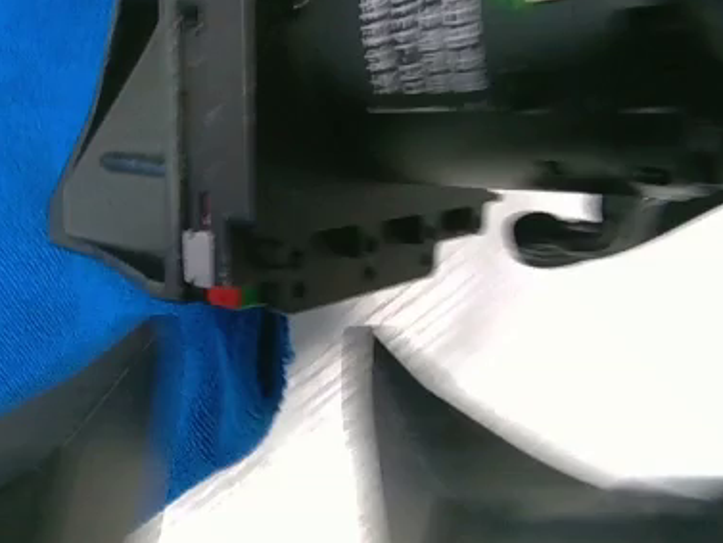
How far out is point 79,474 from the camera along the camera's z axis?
0.082 m

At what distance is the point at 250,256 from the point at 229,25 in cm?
3.5

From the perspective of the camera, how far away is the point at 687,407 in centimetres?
24.3

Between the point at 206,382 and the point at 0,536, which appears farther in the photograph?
the point at 206,382

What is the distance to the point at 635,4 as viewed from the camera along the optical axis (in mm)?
85

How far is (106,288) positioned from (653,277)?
16.0 centimetres

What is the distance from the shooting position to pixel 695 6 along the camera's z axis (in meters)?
0.081

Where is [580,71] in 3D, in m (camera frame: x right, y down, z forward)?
(0.026, -0.024, 0.093)

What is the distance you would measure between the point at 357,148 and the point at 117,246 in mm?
60

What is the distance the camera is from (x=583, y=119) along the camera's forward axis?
0.098 metres

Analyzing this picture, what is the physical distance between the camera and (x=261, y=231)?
0.117 meters

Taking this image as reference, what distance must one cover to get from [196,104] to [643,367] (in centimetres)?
17.3

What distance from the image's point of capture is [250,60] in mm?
109

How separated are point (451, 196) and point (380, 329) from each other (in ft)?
0.259

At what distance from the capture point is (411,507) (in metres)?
0.072

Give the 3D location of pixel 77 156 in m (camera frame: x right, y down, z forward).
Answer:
(-0.065, -0.026, 0.165)

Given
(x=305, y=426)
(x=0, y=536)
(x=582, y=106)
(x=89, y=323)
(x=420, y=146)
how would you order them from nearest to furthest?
(x=0, y=536) < (x=582, y=106) < (x=420, y=146) < (x=89, y=323) < (x=305, y=426)

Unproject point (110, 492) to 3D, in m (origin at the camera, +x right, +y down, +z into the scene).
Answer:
(-0.033, 0.029, 0.096)

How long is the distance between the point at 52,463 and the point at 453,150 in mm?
71

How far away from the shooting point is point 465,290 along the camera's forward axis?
22.7 cm

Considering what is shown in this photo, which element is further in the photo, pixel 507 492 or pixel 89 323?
pixel 89 323

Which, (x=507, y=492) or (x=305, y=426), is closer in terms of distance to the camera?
(x=507, y=492)

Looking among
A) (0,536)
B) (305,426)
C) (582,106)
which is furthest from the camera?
(305,426)
